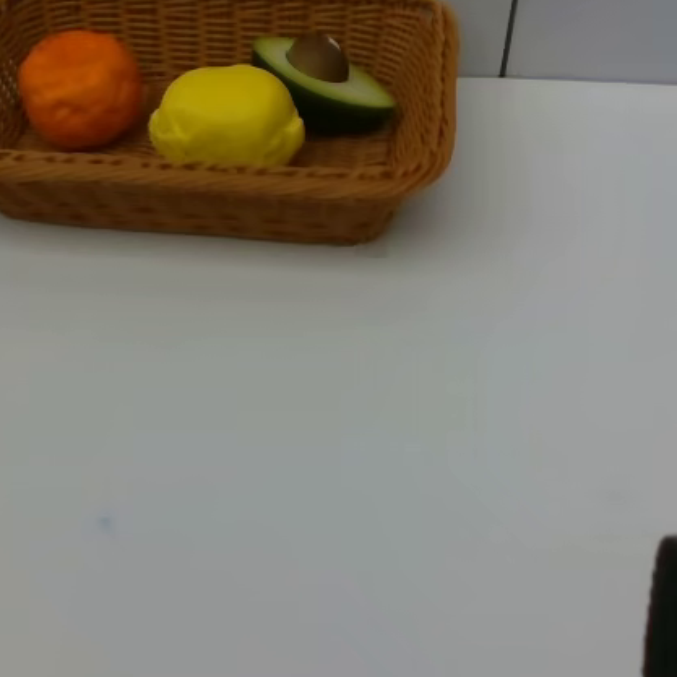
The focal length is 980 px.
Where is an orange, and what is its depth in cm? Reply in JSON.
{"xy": [80, 83], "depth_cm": 56.4}
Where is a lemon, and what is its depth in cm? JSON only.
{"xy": [231, 116], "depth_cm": 53.0}
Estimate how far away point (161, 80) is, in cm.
65.4
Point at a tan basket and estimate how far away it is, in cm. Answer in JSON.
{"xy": [343, 189], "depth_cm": 48.7}
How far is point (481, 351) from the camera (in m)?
0.494
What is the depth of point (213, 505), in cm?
43.9
